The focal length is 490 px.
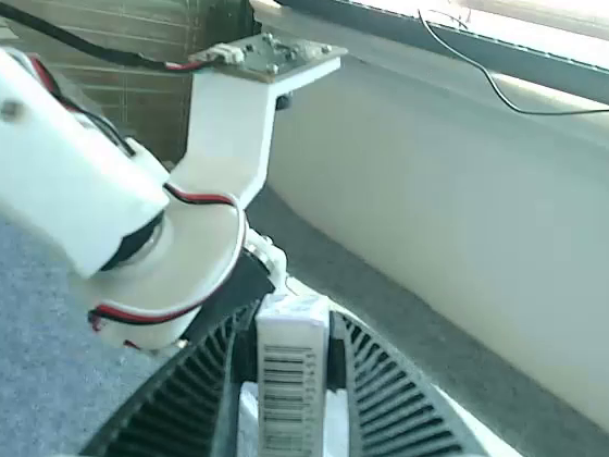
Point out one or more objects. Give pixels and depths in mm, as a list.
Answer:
- barcoded white stick [287, 400]: 117 mm

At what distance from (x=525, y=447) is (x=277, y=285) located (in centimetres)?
35.8

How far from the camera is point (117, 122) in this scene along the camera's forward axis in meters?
0.691

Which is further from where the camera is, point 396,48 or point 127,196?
point 396,48

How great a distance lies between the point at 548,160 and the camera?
0.443m

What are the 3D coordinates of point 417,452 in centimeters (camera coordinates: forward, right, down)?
(8.1, 1.9, 3.7)

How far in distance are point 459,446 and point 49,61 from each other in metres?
0.664

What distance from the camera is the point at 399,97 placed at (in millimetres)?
555

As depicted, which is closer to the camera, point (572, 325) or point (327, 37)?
point (572, 325)

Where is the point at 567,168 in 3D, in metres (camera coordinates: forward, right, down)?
(0.432, 0.235, -0.054)

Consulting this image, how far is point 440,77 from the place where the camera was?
0.479 meters

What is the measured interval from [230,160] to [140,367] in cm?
32.0

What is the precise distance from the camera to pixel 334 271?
0.611m

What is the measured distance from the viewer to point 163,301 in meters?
0.131

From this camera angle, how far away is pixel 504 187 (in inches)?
18.97

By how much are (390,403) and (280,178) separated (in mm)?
679

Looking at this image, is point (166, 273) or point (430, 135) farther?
point (430, 135)

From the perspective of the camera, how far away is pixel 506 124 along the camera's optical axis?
1.528 ft
